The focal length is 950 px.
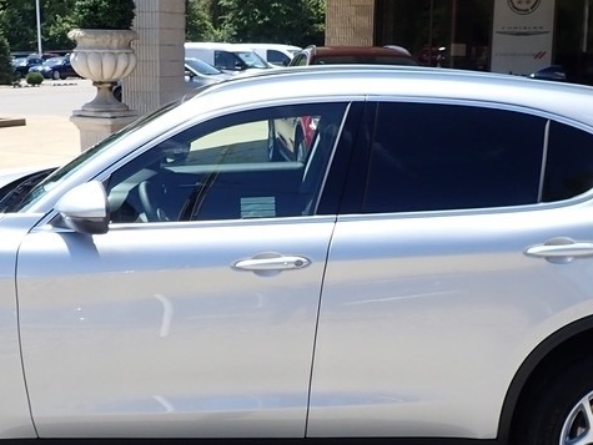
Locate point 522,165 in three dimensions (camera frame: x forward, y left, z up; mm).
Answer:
(3562, -845, 215)

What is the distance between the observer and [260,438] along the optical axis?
351 cm

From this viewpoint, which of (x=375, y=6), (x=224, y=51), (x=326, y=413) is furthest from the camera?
(x=224, y=51)

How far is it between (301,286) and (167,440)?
78 centimetres

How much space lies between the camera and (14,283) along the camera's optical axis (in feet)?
11.1

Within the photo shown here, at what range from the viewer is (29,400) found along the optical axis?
3.45 meters

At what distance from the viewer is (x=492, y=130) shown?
3.61 m

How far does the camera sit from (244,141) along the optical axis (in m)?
3.78

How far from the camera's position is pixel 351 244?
11.2ft

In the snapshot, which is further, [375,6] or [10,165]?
[375,6]

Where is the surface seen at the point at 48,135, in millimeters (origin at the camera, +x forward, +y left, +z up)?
(17729, 4693, 1650)

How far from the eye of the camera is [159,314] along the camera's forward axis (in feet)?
11.1

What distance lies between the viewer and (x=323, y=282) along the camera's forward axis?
133 inches

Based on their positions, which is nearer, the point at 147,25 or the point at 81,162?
the point at 81,162

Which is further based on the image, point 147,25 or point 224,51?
point 224,51

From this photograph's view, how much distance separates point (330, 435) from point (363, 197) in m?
0.89

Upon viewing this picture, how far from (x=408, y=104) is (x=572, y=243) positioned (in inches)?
31.7

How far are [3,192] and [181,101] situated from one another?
0.90 meters

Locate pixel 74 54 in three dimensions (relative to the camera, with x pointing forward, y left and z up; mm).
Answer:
(12833, 3036, 2302)

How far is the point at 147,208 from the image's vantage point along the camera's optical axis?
359 cm

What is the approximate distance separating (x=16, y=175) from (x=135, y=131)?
41.6 inches

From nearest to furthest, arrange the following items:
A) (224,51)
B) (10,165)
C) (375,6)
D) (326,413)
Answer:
(326,413)
(10,165)
(375,6)
(224,51)

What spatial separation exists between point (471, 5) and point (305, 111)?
13603 millimetres
